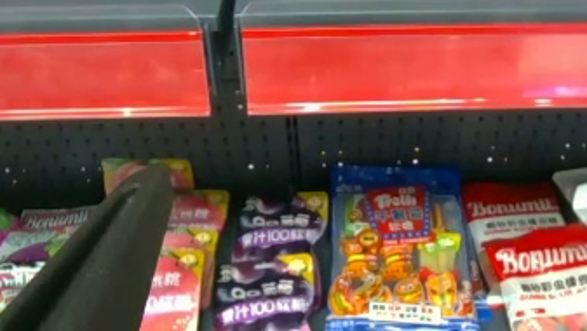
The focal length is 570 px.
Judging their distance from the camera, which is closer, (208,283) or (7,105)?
(7,105)

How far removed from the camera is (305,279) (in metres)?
0.613

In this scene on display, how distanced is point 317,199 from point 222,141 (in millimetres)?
136

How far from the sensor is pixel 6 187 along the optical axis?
30.39 inches

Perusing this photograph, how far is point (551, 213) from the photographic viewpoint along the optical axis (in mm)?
640

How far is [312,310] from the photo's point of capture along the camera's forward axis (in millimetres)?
594

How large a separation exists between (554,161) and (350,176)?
0.269 m

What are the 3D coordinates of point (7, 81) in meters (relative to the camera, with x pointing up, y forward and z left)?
(0.038, 0.280, 0.131)

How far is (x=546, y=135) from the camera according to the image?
686 millimetres

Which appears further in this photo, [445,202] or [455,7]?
[445,202]

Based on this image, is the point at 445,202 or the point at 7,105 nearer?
the point at 7,105

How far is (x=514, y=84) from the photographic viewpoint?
0.852 feet

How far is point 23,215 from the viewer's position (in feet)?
2.440

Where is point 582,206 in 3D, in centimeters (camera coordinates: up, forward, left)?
(-4.7, 62.2, -33.4)

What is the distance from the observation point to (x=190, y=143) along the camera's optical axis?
0.711 meters

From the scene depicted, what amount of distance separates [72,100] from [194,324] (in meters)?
0.353

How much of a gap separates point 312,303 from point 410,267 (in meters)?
0.111

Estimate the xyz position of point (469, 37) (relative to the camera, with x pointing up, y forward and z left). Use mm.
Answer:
(58, 255, -80)

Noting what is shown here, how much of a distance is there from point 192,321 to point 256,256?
0.103 metres

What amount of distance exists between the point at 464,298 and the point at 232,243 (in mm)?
269

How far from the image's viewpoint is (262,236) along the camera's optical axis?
25.94 inches
